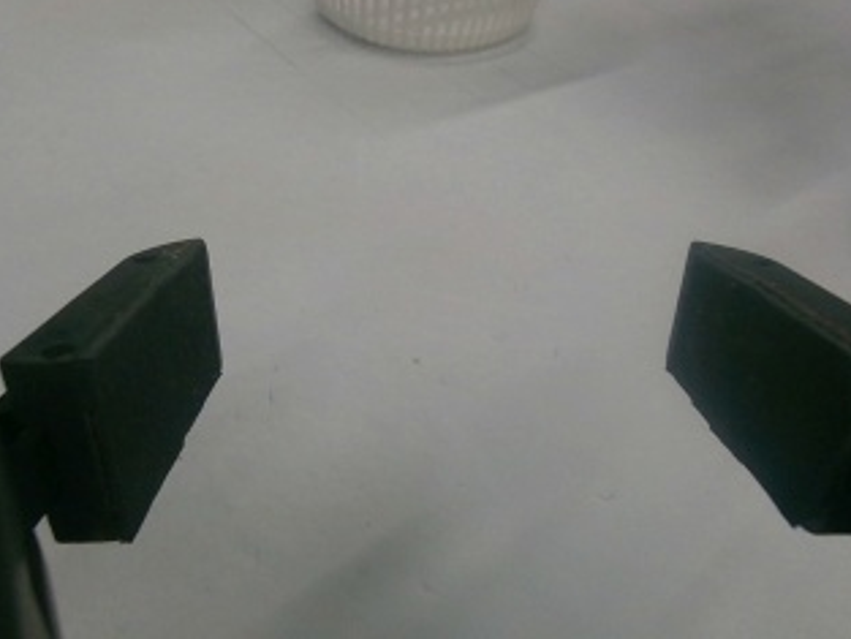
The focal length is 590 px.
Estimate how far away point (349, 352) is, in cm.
17.2
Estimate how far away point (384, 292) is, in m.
0.189
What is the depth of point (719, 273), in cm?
9.1
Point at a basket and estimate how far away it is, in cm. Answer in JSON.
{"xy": [425, 20], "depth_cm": 28.3}
